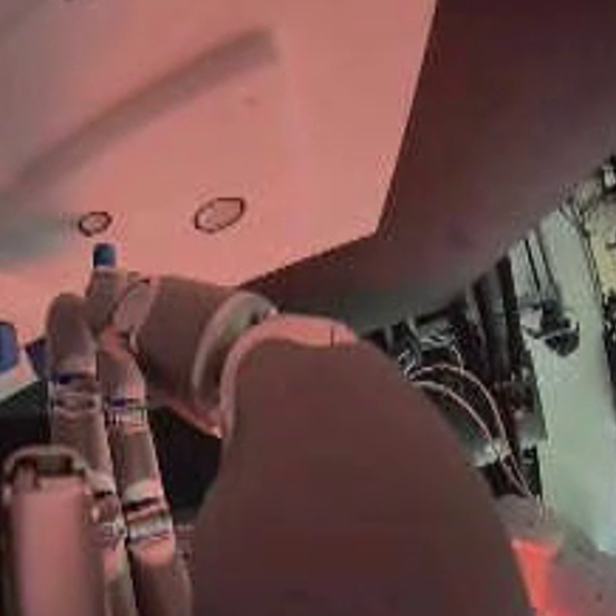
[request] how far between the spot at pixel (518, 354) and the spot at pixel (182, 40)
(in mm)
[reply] 654
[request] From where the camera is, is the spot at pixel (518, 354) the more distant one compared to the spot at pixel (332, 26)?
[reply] yes
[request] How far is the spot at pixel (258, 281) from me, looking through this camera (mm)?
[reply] 264
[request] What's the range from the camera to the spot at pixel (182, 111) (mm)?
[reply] 103
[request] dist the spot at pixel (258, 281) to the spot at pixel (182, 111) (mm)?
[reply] 164
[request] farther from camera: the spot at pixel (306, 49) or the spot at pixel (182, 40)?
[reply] spot at pixel (306, 49)
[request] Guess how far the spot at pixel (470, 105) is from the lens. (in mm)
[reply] 167
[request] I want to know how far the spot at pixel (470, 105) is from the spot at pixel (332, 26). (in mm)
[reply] 92
